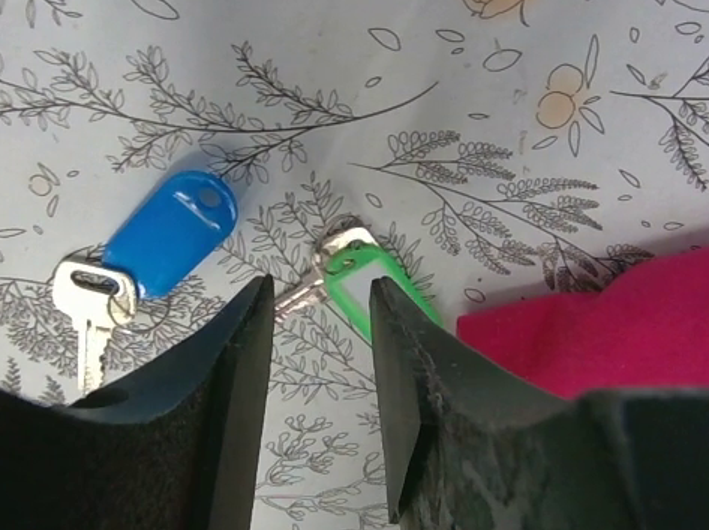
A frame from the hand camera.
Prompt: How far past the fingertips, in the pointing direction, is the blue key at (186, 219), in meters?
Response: 0.018 m.

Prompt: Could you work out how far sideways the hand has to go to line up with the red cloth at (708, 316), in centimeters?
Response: Right 11.1 cm.

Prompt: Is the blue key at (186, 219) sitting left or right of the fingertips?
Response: Left.

